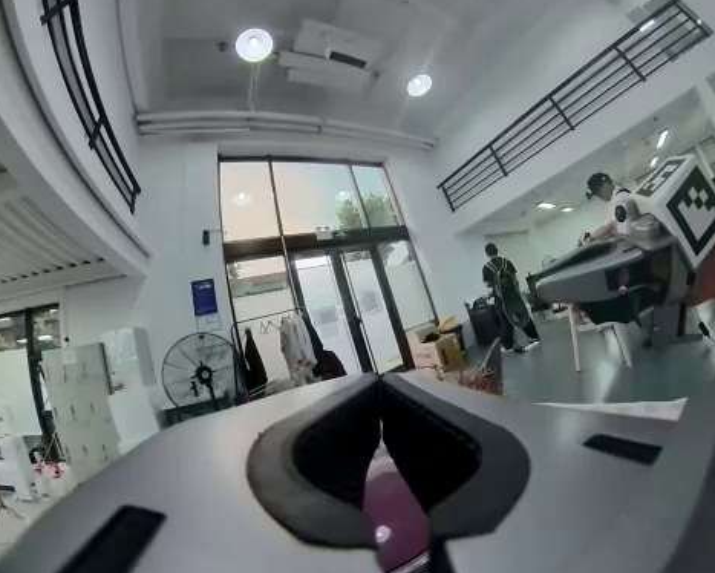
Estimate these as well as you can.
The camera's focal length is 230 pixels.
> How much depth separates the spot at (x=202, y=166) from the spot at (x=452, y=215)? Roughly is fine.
188 cm
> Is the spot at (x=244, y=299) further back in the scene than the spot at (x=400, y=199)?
No
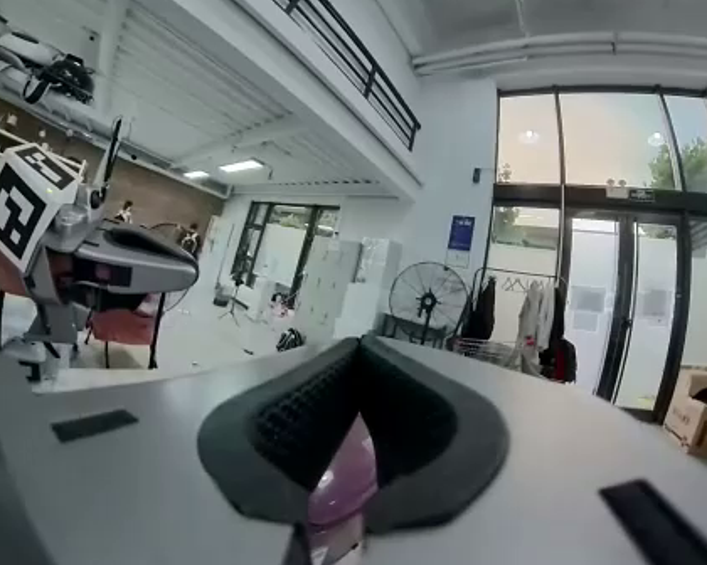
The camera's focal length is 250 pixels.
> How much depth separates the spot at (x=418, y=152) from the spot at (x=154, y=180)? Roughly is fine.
118 cm
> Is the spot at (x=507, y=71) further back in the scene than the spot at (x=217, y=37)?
Yes
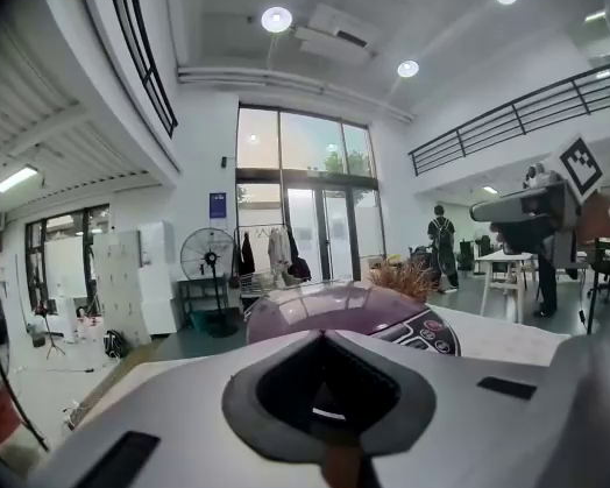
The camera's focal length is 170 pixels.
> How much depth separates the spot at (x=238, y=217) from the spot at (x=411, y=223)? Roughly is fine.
105 cm
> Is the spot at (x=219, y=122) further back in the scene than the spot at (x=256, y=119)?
No
